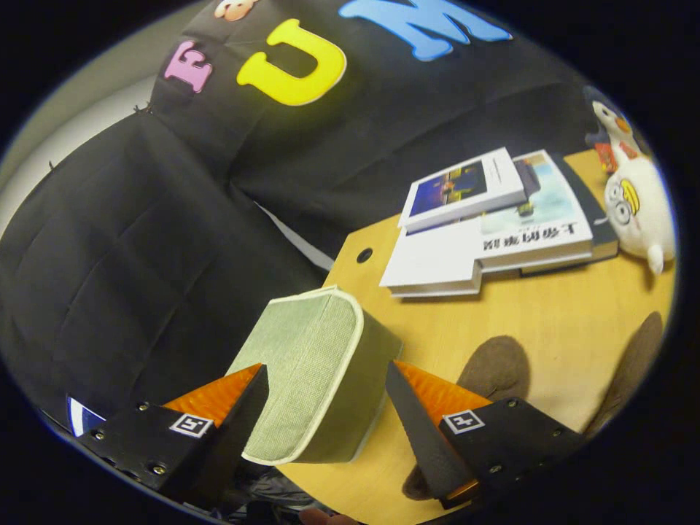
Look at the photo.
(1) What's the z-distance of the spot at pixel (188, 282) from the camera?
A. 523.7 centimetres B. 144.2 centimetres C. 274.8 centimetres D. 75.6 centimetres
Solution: D
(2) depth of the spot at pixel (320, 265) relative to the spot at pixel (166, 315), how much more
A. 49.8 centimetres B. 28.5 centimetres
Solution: A
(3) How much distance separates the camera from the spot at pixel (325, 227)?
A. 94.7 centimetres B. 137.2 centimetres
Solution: A
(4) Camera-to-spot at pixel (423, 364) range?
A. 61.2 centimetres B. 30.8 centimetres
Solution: B
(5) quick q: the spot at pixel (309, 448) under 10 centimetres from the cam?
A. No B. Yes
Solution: A
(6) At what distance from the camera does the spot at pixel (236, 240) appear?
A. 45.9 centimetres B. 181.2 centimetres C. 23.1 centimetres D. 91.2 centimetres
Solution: D
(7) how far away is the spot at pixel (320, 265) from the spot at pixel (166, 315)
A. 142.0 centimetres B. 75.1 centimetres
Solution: B
